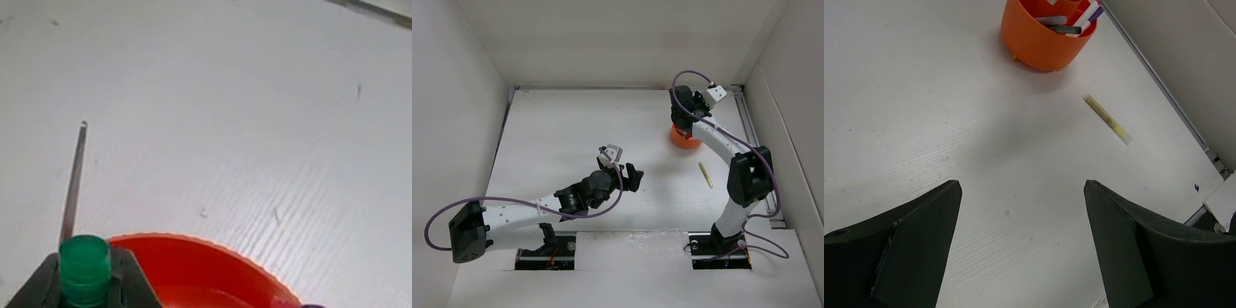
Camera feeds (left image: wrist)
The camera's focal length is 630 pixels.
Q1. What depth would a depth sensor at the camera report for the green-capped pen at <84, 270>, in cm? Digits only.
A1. 12.1

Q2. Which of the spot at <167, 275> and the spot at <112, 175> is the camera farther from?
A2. spot at <112, 175>

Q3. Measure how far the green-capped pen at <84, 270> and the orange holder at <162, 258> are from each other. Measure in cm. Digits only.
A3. 15.0

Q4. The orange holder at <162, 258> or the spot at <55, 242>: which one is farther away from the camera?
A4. spot at <55, 242>

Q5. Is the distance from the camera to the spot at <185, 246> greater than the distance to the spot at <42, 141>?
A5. No.

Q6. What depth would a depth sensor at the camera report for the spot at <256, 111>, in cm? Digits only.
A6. 39.2

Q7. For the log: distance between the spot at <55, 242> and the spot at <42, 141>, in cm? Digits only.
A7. 7.1

